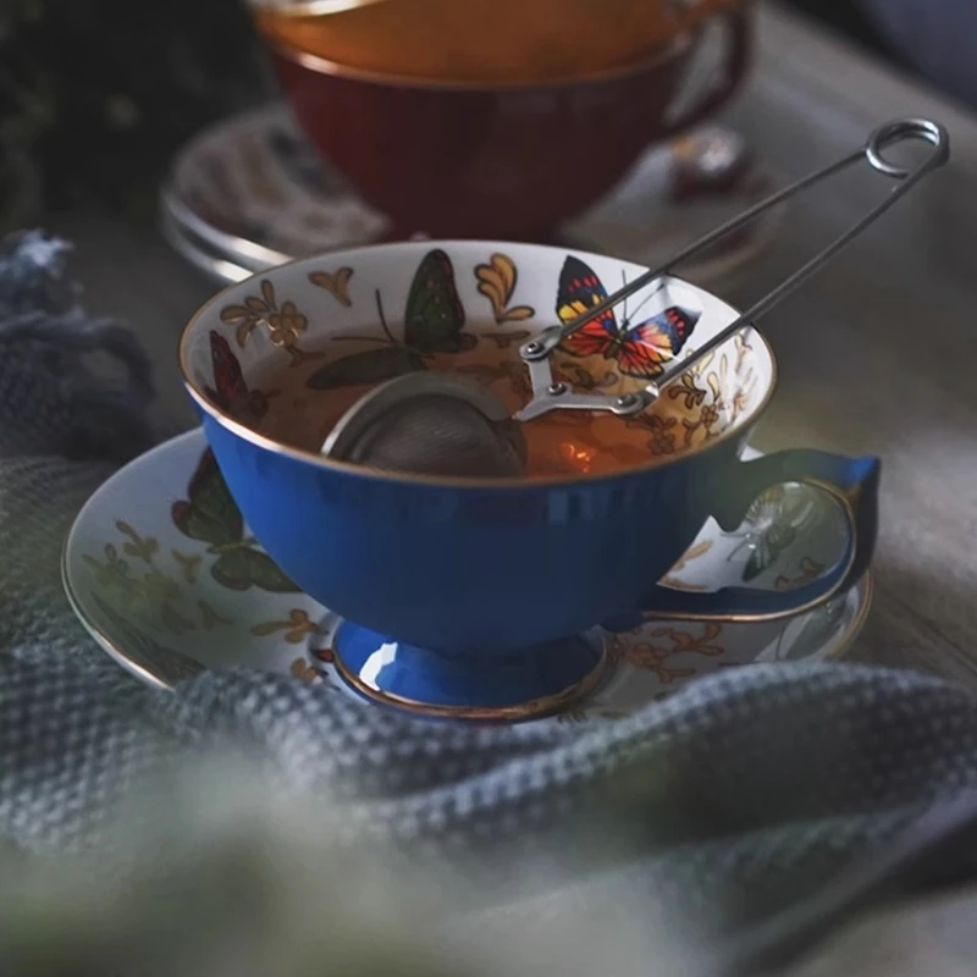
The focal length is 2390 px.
**Question:** Say which is more distant from the camera: the red teacup at 506,133 or the white saucer at 290,630.
**Answer:** red teacup

**Question:** What's the depth of the metal tea infuser in this frame, in centimeters?
**Answer:** 41.1

**Question:** What is the longest measurement of the pedestal foot of teacup at 469,675, in centimeters?
**Answer:** 4.6

**Question:** Estimate the actual length of the white saucer at 290,630. Answer in centimeters.
**Answer:** 14.5

